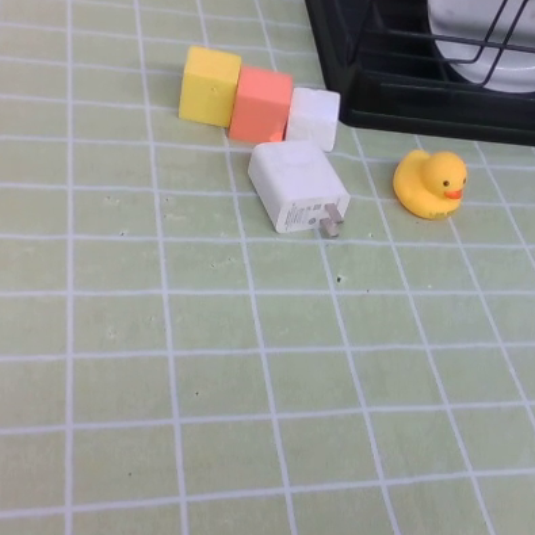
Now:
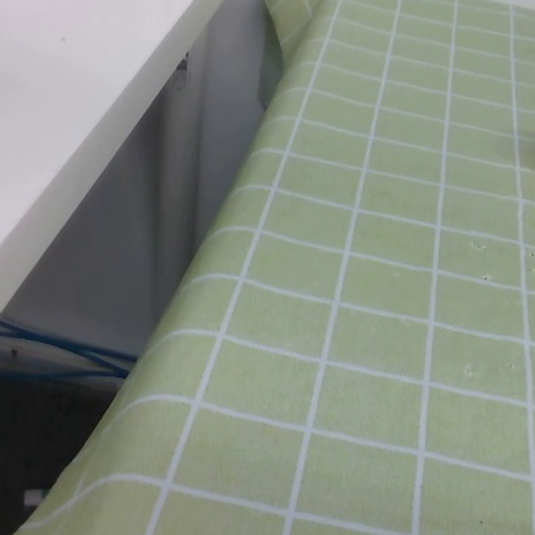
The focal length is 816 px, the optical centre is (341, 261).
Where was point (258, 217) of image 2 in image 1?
out of view
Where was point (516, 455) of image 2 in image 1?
[159, 403]
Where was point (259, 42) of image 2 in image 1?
out of view
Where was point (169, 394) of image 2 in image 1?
out of view
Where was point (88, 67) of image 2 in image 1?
out of view
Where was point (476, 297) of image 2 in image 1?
[113, 256]
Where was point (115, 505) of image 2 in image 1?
out of view
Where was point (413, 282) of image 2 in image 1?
[49, 253]
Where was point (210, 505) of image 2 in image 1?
out of view
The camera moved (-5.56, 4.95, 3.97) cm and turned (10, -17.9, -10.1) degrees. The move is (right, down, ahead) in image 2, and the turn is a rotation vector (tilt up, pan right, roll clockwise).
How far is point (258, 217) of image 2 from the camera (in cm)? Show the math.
Same point in image 1: out of view, so can't triangulate
Depth: about 44.4 cm
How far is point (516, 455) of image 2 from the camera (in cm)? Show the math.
Same point in image 1: (159, 403)
Lens distortion: small
With the camera's turn undone = (159, 403) rotated by (-10, 17.9, 10.1) degrees = (379, 538)
Disparity in x = 379 - 516 = -137 px
Pixels from centre = 379 - 341 = 38 px
Depth = (focal length * move right - pixels from centre * move ahead) / disparity = (816 * (-5.56) - 38 * 3.97) / (-137) = (-4536.96 - 150.86) / (-137) = -4687.82 / (-137) = 34.2 cm
